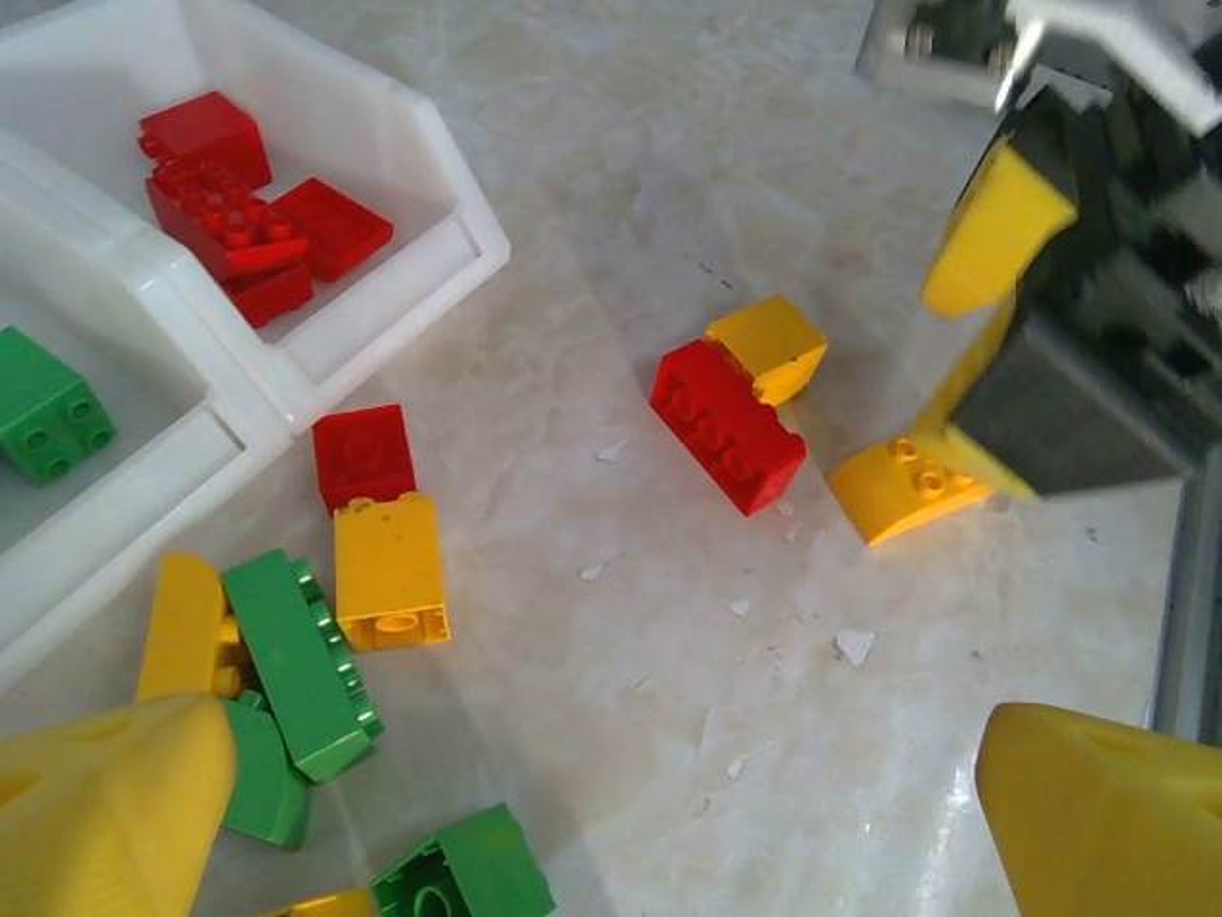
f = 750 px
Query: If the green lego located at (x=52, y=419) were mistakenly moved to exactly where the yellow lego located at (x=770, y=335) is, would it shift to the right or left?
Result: Right.
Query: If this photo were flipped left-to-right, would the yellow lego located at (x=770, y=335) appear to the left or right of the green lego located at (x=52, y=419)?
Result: Left.
